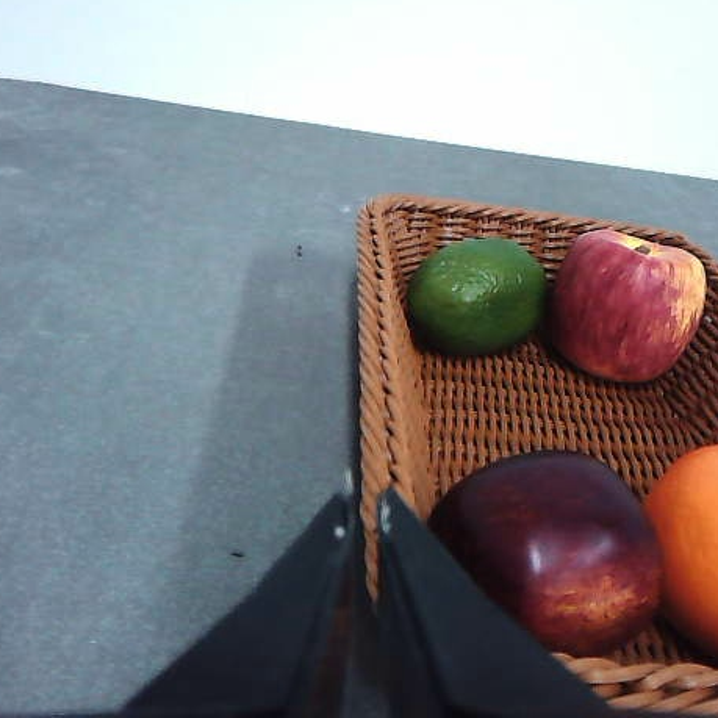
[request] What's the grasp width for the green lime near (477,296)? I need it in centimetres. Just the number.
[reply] 7.0
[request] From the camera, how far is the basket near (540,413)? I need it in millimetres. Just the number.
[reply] 338
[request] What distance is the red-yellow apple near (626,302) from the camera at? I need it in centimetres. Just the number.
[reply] 33.0
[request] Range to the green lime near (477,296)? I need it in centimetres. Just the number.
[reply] 33.5
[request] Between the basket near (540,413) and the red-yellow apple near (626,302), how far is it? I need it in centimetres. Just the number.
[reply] 6.5
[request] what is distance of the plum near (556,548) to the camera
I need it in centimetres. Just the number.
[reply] 19.3
